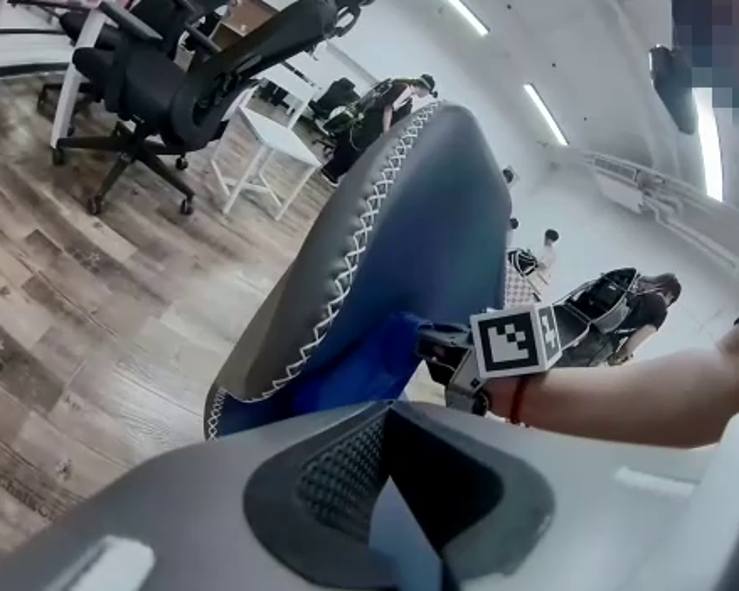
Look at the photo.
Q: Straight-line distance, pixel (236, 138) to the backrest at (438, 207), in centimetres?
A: I get 234.9 cm.
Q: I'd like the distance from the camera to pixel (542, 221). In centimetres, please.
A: Depth: 418.6 cm.
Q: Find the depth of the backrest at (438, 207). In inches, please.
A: Roughly 8.4 in from the viewpoint.
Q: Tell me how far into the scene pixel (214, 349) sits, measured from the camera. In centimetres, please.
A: 75.0 cm from the camera.
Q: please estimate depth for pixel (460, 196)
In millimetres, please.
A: Its depth is about 226 mm.
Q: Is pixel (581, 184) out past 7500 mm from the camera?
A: nope
